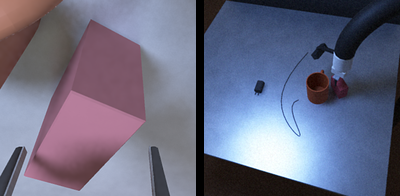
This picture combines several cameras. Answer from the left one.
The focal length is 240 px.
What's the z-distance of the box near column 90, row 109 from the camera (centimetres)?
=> 10 cm.
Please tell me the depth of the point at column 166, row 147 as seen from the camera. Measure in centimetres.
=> 22 cm.
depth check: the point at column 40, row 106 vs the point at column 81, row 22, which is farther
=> The point at column 40, row 106.
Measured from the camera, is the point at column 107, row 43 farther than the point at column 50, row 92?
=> No.
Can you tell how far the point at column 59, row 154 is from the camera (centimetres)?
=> 12 cm.
